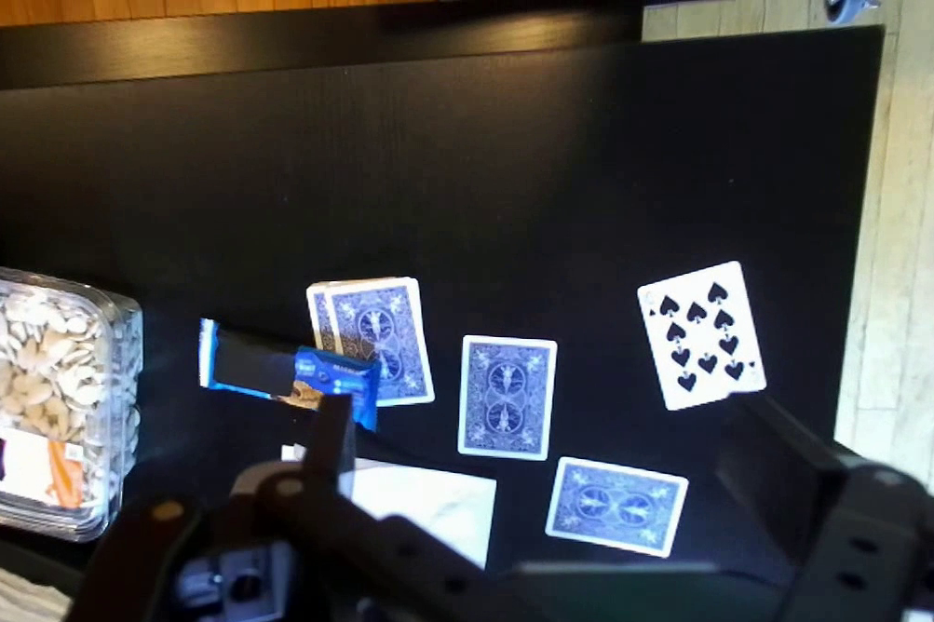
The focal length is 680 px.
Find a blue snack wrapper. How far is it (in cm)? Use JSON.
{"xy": [338, 372], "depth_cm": 47.9}
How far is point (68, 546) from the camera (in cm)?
54.8
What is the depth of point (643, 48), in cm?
41.1
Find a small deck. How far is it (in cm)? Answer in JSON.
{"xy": [399, 316], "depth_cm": 47.1}
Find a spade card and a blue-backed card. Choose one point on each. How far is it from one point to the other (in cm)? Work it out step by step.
Spade card: pixel (702, 335), depth: about 44.8 cm
Blue-backed card: pixel (507, 398), depth: about 48.2 cm
Offset in the image plane: about 13.1 cm
Depth offset = 48.2 - 44.8 = 3.4 cm
Distance = sqrt(offset in the image plane^2 + depth offset^2) = sqrt(13.1^2 + 3.4^2) = 13.5 cm
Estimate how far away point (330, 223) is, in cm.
47.0
